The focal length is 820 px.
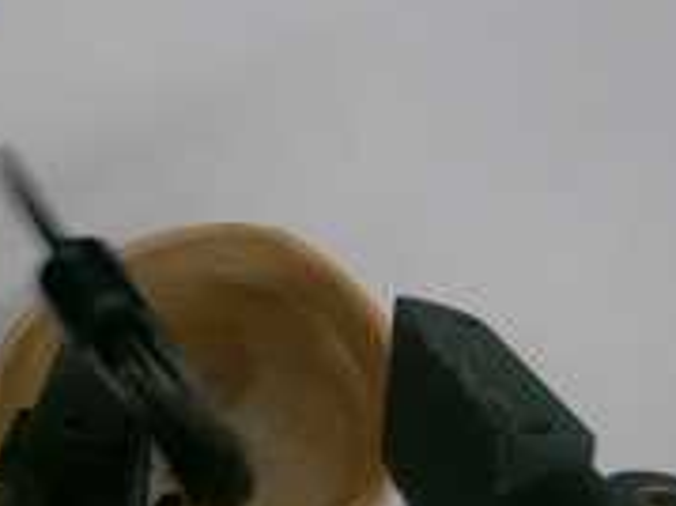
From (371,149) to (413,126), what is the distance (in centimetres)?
1.8

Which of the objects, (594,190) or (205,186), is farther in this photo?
(594,190)

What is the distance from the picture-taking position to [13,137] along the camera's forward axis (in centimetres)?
24.2

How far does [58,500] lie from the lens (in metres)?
0.073

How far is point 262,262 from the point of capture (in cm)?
16.1

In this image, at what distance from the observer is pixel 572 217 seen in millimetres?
279

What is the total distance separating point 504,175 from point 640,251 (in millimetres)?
49

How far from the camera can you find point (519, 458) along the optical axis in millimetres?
77

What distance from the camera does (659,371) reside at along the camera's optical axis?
10.25 inches

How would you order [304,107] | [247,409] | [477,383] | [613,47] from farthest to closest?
[613,47], [304,107], [247,409], [477,383]

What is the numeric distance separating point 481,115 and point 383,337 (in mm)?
159

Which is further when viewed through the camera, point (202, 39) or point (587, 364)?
point (202, 39)

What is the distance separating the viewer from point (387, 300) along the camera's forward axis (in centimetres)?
24.8

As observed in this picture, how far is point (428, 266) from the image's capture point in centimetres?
25.8

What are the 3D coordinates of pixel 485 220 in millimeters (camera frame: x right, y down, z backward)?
(45, -10, -271)

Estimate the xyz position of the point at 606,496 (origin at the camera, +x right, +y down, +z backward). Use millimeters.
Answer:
(23, 22, -76)

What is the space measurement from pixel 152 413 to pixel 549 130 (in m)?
0.238
